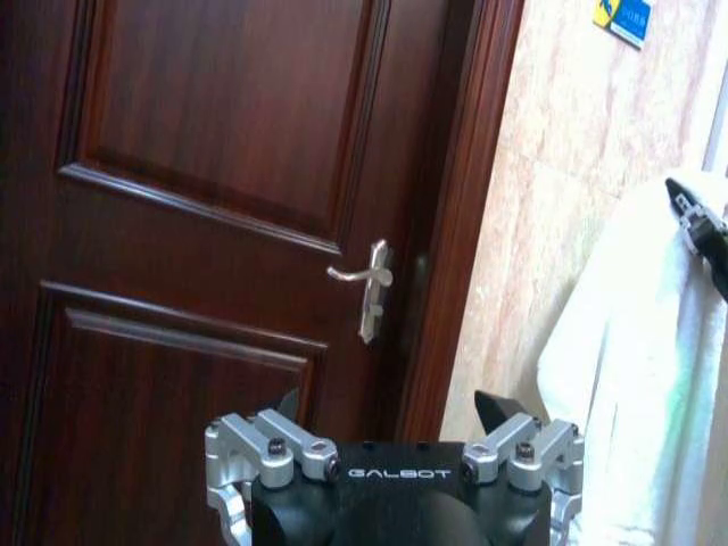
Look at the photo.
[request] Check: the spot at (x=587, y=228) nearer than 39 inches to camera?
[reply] yes
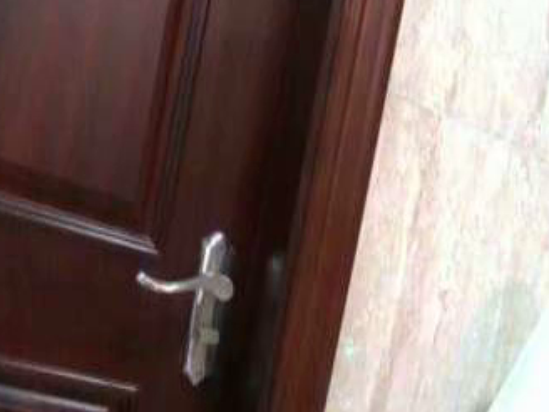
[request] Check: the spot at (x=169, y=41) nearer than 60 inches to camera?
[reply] yes
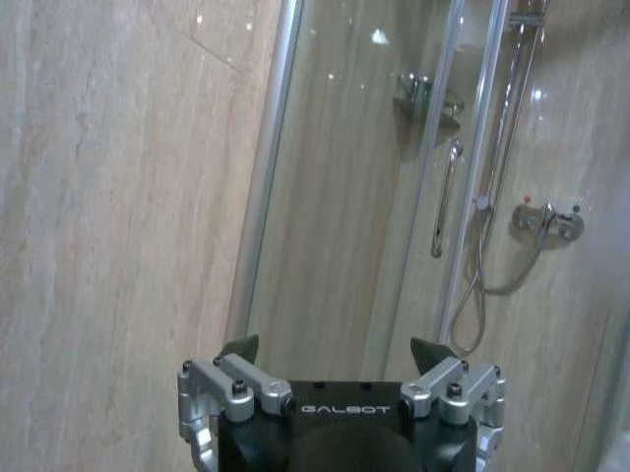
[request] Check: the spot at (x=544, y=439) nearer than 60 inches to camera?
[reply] yes
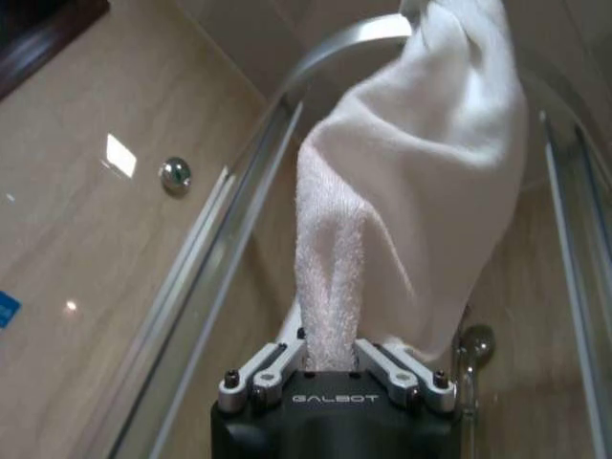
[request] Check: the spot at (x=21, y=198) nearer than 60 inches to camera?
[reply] yes
